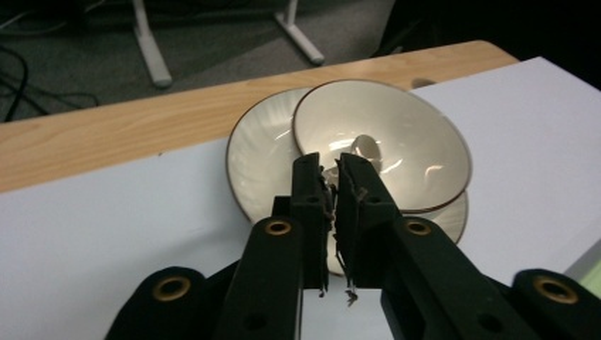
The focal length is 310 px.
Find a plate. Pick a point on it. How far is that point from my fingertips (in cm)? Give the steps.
Where the fingertips would meet: at (328, 187), depth ≈ 11.2 cm
Plate: at (352, 108), depth ≈ 22.5 cm
Forward = object depth - fingertip depth = 22.5 - 11.2 = 11.3 cm
Right of the fingertips ≈ 2.8 cm
Down from the fingertips ≈ -5.2 cm
Straight-line distance = √(forward² + right² + down²) = √(11.3² + 2.8² + (-5.2)²) = 12.8 cm
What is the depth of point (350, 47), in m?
1.690
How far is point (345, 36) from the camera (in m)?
1.762
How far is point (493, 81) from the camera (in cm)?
42.1
